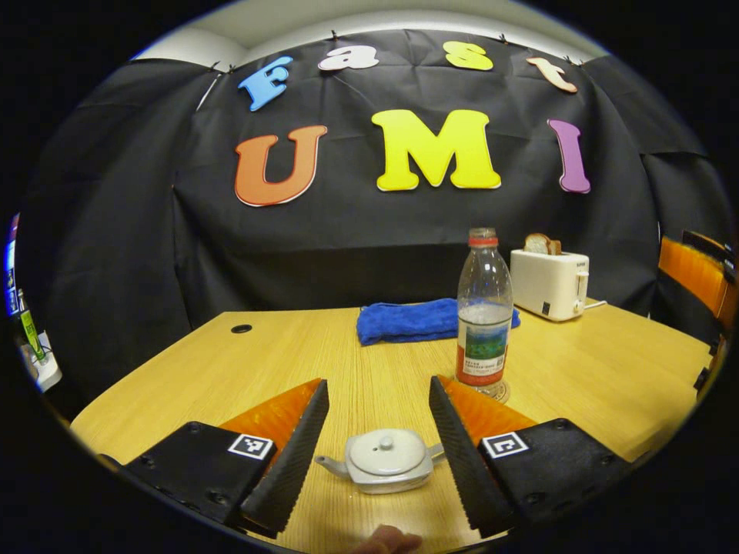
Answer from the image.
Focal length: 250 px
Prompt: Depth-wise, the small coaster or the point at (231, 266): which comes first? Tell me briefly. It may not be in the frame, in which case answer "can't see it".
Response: The closer one is the small coaster.

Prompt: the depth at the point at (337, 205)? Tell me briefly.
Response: Estimated at 609 mm.

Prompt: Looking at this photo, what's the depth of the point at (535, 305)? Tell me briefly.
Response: Estimated at 460 mm.

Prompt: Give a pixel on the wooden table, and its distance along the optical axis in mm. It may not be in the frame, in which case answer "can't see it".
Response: (276, 362), 362 mm

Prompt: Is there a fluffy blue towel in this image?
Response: yes

